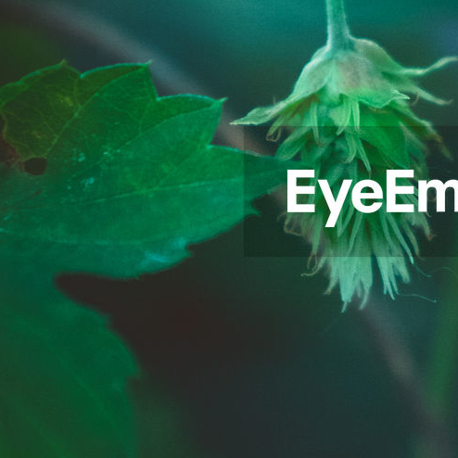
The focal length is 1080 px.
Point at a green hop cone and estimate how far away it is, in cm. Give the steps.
Position in the image: (356, 148)
Opposite edges: (351, 39), (363, 305)
Span in pixels = sqrt((363 - 351)**2 + (305 - 39)**2) = 266 px
Physical span ~ 2.8 cm
Depth = focal length * physical span / span in pixels = 1080 * 2.8 / 266 = 11.4 cm
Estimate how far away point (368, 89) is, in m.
0.112
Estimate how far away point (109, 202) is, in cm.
11.1
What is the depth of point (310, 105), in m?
0.115
